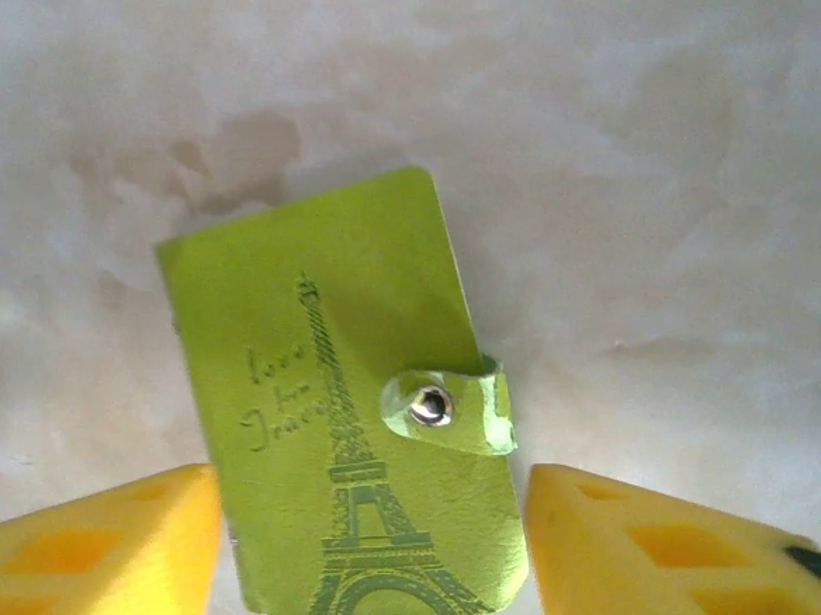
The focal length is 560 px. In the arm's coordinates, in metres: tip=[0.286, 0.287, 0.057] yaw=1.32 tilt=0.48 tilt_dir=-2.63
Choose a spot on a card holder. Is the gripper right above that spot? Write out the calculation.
Card holder: pixel (329, 362)
Where the gripper would land: (422, 426)
Gap right in the image ~ -0.023 m
Gap up in the image ~ 0.013 m
Image right, in the arm's axes = (cos(yaw), sin(yaw)) = (cos(1.32), sin(1.32)) = (0.248, 0.969)
Image up, in the arm's axes = (-sin(yaw), cos(yaw)) = (-0.969, 0.248)
Move = gap right * image right + gap up * image up = -0.023 * (0.248, 0.969) + 0.013 * (-0.969, 0.248) = (-0.018, -0.019) m
New position = tip + move = (0.286, 0.287) + (-0.018, -0.019) = (0.268, 0.268) m
Distance to move = sqrt((-0.018)**2 + (-0.019)**2) = 0.026 m
Lined up (within 0.02 m)? 0.026 >= 0.02, so no
